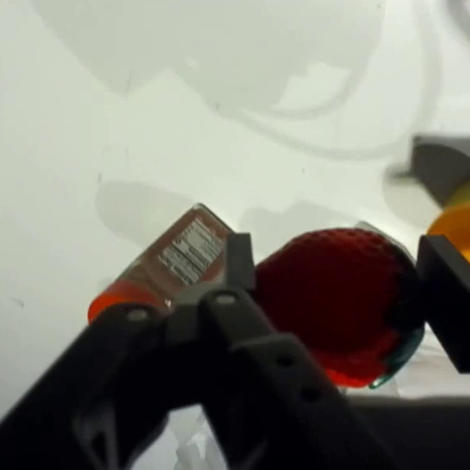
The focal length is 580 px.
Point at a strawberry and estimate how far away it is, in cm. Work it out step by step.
Location: (328, 297)
Opposite edges: (291, 240), (409, 357)
Span in the image = √((409 − 291)² + (357 − 240)²) = 166 px
True span ≈ 4.4 cm
Distance = focal length × true span ÷ span in the image = 580 × 4.4 ÷ 166 = 15.4 cm
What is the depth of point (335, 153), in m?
0.336
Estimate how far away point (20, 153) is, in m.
0.442
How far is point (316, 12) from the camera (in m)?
0.307
